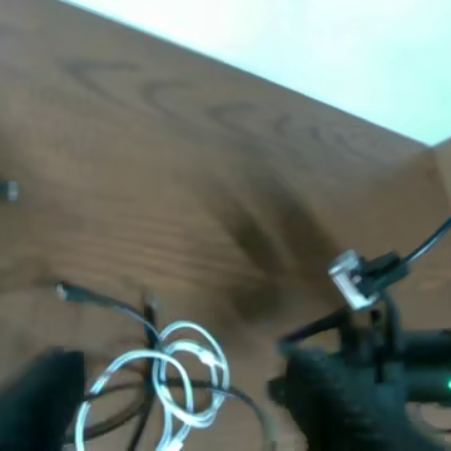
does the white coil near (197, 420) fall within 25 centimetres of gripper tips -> no
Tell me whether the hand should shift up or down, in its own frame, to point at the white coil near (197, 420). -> down
